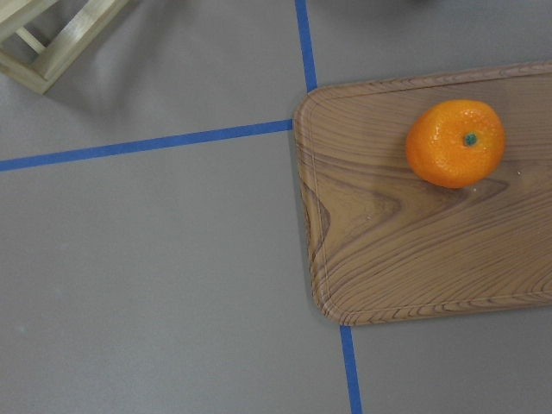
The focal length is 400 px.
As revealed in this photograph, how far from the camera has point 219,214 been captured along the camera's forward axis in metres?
0.38

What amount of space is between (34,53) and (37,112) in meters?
0.06

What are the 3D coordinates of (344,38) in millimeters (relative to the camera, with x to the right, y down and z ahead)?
(64, -160, 375)

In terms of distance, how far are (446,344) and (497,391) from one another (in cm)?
6.1

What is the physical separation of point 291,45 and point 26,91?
259mm

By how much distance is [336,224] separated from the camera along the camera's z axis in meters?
0.36

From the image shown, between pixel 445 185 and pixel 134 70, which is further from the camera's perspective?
pixel 134 70

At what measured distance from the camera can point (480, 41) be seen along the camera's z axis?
370 mm

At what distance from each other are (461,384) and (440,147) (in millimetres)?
217

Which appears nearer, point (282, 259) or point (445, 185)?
point (445, 185)

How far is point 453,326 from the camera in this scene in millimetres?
364

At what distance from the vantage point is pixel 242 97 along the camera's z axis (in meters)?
0.38

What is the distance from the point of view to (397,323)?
1.203ft

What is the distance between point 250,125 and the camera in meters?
0.38

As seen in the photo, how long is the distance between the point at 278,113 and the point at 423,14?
0.538ft

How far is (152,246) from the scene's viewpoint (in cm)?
37.8

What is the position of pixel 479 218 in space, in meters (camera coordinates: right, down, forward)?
(0.181, 0.008, 0.356)

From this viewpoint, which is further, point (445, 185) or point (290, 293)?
point (290, 293)

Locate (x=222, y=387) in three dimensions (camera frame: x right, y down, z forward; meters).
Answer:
(-0.050, 0.165, 0.371)

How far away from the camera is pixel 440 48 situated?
0.37 m

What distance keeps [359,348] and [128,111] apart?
0.31 meters
